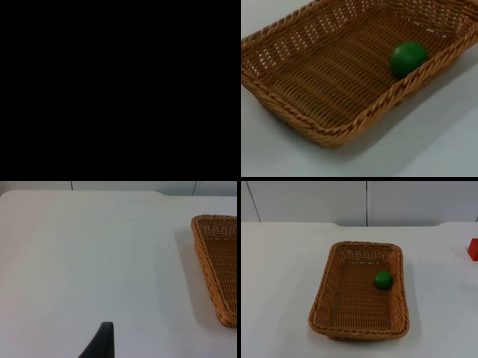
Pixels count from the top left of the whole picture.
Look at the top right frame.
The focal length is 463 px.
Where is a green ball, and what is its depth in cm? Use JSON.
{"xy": [409, 58], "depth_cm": 53.2}
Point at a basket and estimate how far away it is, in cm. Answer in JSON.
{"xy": [289, 113], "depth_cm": 47.1}
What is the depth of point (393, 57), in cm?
54.6
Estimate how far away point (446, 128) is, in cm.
51.7
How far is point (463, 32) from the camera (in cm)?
58.8
